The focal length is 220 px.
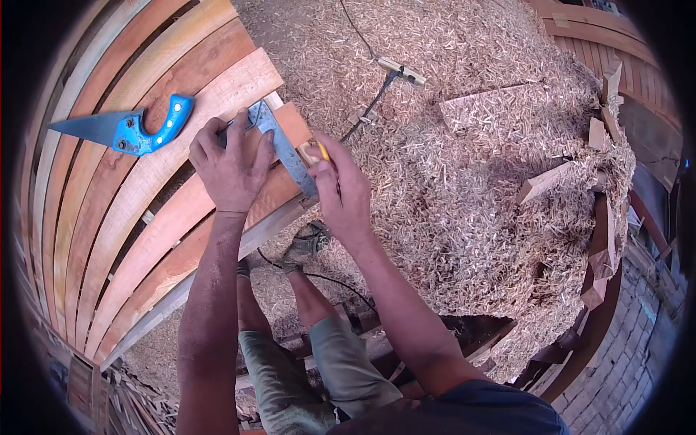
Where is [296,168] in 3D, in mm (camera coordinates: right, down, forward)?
(-97, -91, 356)

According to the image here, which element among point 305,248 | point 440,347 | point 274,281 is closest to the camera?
point 440,347

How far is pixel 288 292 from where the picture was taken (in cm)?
100.3

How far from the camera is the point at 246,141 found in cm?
29.6

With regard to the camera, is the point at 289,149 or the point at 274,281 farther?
the point at 274,281

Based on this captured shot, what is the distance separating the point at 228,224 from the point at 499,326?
829 mm

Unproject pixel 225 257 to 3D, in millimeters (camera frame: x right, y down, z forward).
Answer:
(-179, 48, 270)

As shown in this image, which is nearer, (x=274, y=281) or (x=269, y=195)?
(x=269, y=195)

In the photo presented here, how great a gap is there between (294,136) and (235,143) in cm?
10.5

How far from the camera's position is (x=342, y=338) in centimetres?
53.7

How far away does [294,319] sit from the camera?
100.7cm

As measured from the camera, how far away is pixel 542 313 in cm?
51.0

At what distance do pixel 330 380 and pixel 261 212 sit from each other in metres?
0.44

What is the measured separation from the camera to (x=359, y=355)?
1.667ft

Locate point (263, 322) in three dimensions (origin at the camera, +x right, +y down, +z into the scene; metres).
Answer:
(-0.297, 0.325, 0.632)

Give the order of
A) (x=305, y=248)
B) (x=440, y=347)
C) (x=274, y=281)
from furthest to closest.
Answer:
(x=274, y=281) > (x=305, y=248) > (x=440, y=347)

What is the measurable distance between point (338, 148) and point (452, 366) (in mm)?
352

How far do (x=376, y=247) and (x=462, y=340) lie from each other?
61.3cm

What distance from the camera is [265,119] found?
0.29m

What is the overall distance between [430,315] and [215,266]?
32.8 centimetres

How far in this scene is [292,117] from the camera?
306mm

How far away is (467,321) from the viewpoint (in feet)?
2.42

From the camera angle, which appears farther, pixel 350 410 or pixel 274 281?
pixel 274 281
